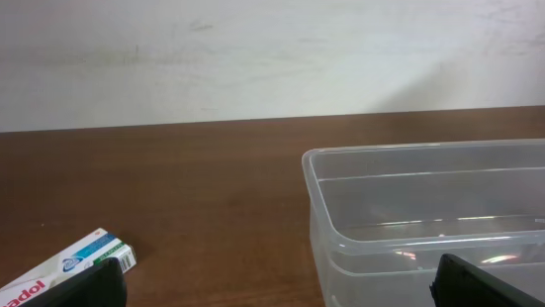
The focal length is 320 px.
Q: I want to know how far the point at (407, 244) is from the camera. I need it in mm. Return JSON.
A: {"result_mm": 200}
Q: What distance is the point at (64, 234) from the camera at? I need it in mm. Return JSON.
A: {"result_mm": 356}
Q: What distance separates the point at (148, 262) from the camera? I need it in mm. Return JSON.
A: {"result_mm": 319}
